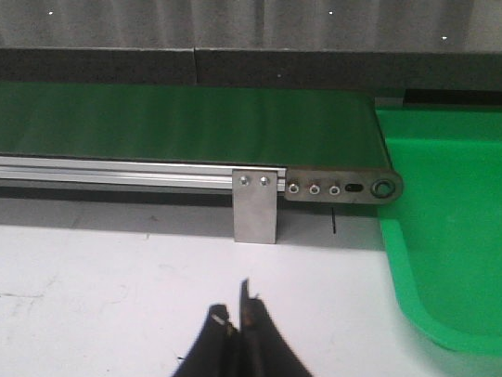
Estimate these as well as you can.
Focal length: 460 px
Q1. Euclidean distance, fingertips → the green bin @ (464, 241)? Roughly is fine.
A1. I'd put it at 308 millimetres.

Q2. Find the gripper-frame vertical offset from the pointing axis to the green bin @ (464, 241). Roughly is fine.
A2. It's 79 millimetres down in the gripper's frame.

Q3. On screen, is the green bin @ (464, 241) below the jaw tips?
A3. No.

